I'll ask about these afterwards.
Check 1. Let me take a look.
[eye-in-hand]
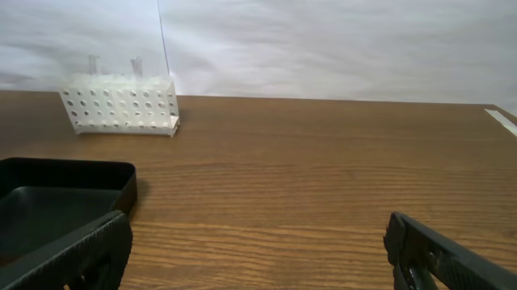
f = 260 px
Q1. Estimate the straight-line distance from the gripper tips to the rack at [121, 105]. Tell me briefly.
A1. About 422 millimetres straight-line.

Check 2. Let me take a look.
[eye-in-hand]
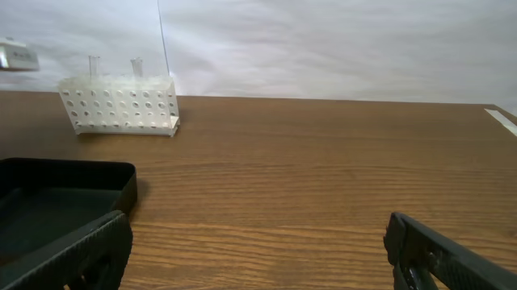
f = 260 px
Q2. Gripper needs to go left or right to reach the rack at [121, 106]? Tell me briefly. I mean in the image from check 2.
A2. Left, judging by the image.

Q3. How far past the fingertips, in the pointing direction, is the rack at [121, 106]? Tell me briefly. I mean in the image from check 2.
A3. Close to 321 millimetres.

